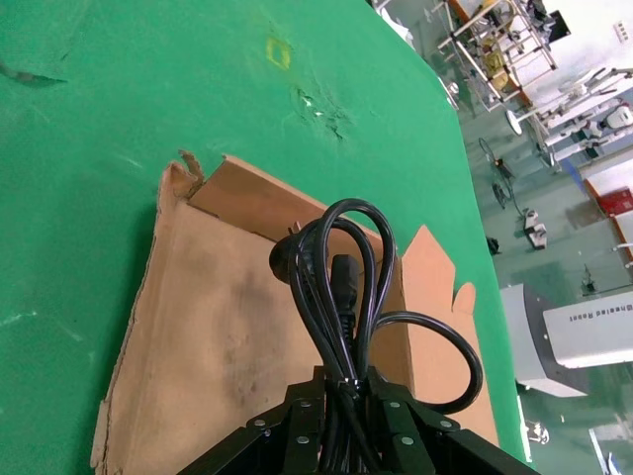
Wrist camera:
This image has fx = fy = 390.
Of the point at <574, 423> and the box floor at pixel <199, 337>, which one is farther from the camera?
point at <574, 423>
Would you say the point at <344, 72> or the point at <563, 114> is farther from the camera?
point at <563, 114>
Give me the depth of the point at <511, 337>. Measure in feet.
6.7
